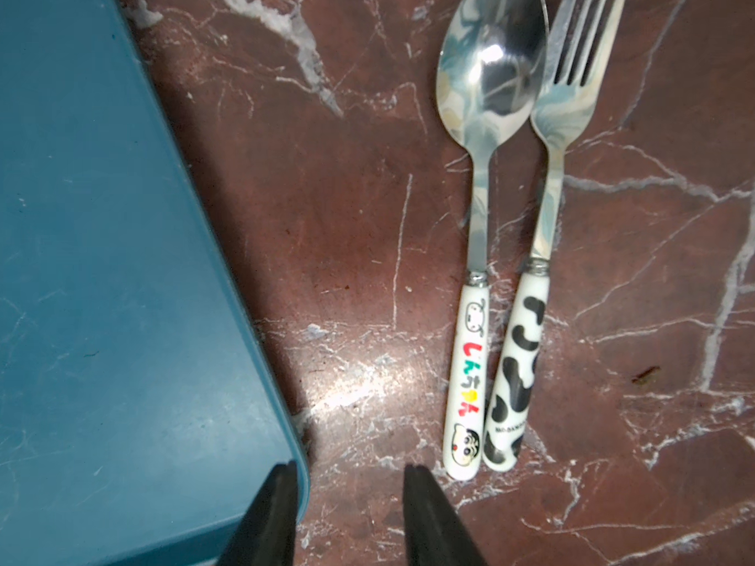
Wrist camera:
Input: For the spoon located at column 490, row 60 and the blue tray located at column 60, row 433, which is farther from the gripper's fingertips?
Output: blue tray
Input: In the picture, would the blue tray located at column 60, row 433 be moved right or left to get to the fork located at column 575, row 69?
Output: right
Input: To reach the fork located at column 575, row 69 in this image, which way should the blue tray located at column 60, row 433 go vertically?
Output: up
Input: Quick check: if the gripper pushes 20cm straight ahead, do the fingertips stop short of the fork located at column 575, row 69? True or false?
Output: False
